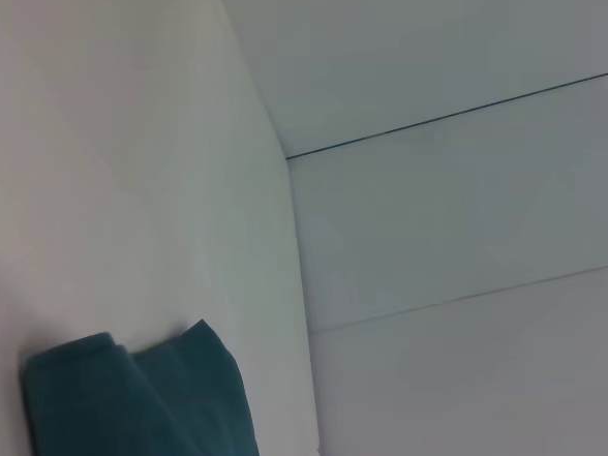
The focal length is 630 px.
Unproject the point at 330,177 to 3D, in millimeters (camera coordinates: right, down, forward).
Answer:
(50, -96, 1187)

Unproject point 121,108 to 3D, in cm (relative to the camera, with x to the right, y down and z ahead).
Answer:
(-13.2, -8.7, 45.7)

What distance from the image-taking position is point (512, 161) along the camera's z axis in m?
1.09

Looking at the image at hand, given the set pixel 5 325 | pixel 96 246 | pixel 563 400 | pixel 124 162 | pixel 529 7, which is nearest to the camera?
pixel 5 325

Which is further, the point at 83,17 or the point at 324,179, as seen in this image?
the point at 324,179

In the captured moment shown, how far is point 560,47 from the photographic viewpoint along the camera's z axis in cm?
109.6

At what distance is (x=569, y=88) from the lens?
3.789 ft

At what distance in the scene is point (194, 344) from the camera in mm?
476

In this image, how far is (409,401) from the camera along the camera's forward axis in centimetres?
90.2

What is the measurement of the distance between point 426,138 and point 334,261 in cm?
30.0

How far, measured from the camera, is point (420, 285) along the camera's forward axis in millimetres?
1001

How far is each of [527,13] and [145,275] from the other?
33.67 inches

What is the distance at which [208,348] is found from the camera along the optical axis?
501 mm

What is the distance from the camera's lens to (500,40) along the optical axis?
3.505 feet

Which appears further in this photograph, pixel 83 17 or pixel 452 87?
pixel 452 87

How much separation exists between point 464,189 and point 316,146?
11.81 inches

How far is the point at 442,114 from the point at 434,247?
29.2 cm

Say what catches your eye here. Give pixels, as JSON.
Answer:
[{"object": "shirt", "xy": [135, 407]}]
